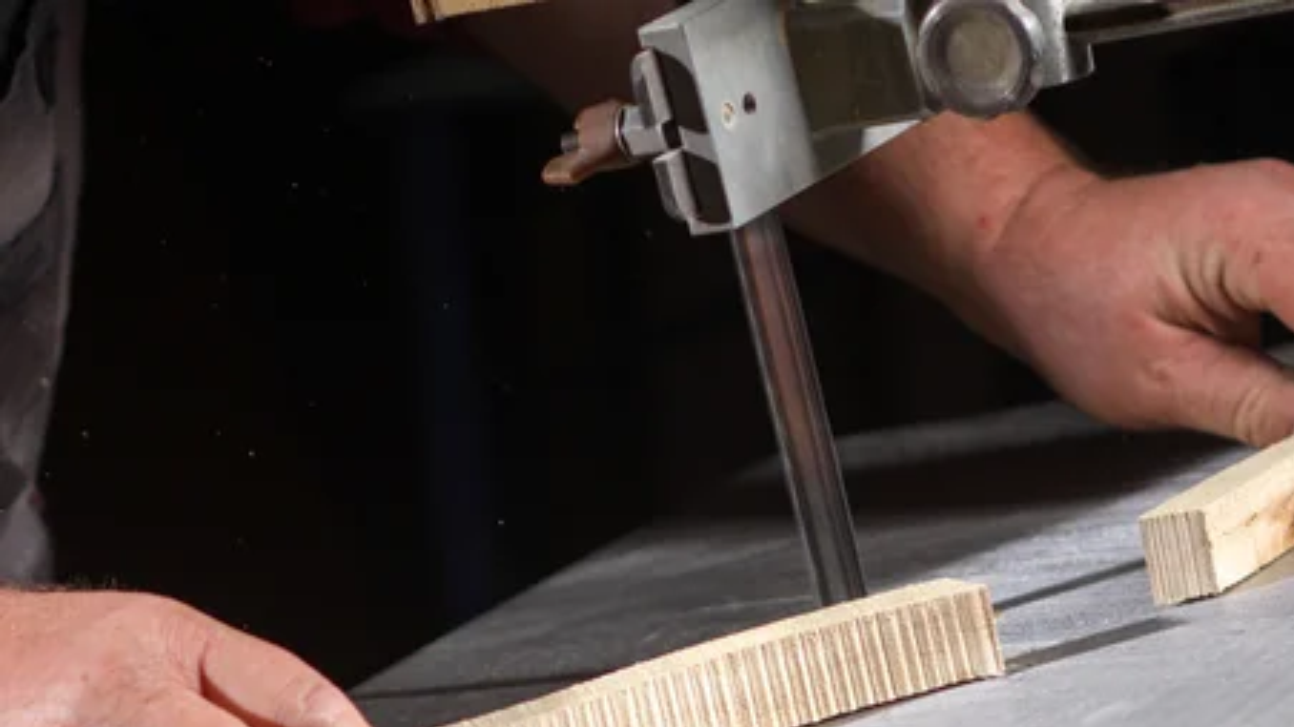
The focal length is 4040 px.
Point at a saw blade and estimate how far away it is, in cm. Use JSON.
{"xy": [800, 410], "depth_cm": 144.9}
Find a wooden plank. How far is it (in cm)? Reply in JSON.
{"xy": [694, 708], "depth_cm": 128.9}
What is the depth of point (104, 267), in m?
2.079
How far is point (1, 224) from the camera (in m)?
1.749
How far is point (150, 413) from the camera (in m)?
2.104
